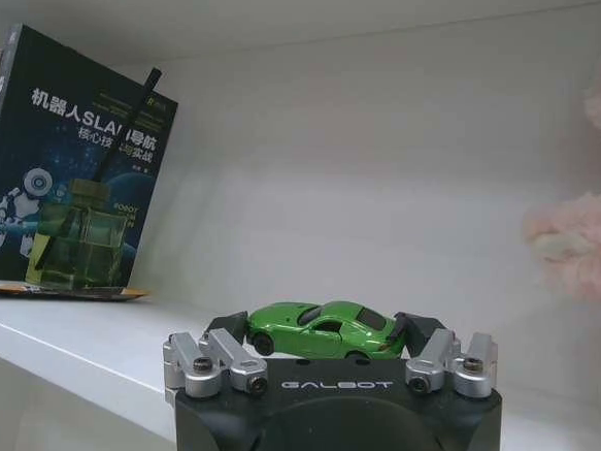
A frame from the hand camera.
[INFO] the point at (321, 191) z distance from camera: 0.43 meters
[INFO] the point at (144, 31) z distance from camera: 0.51 meters
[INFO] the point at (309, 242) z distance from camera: 0.42 meters
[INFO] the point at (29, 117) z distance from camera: 0.42 meters
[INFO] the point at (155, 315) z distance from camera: 0.37 meters
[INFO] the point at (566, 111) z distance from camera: 0.33 meters
